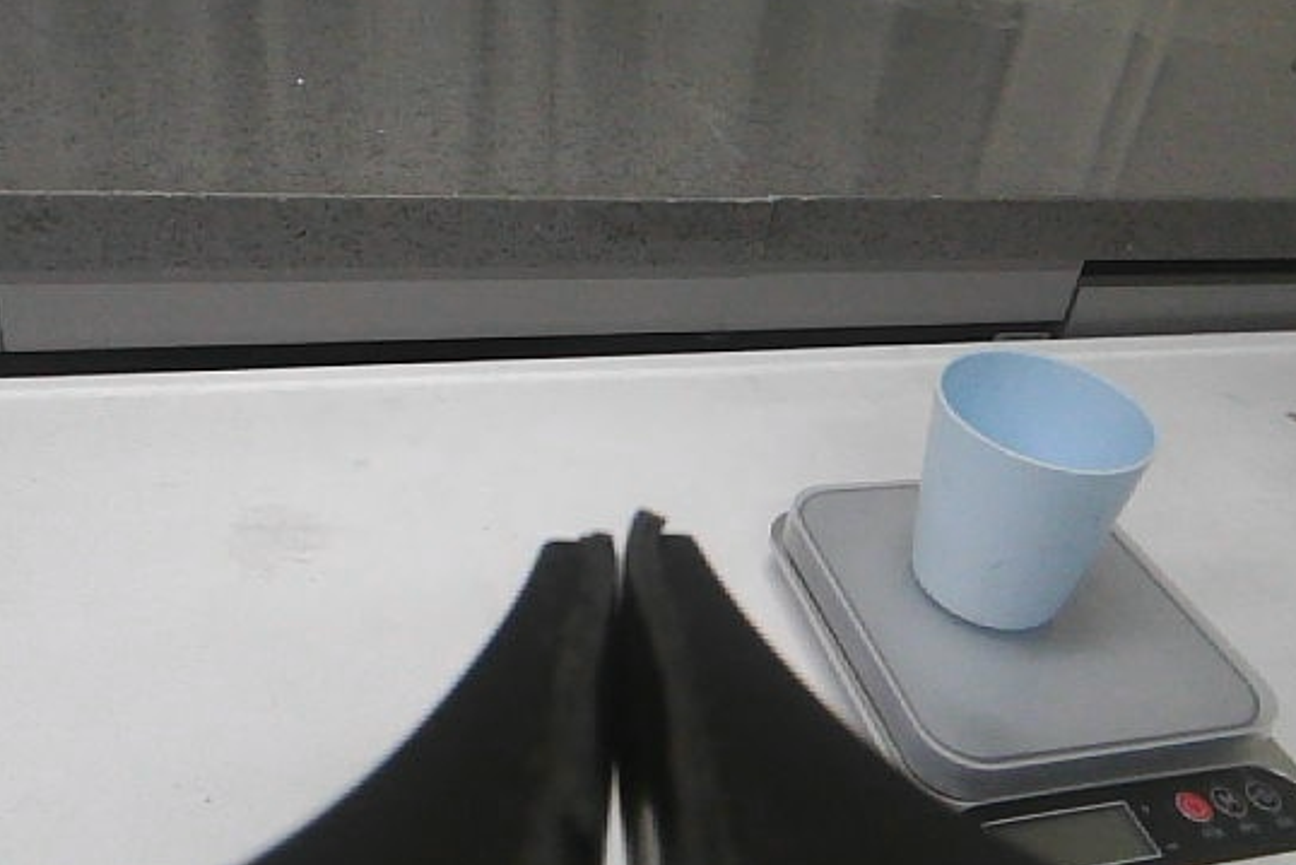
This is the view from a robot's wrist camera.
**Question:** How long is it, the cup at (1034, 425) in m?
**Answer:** 0.102

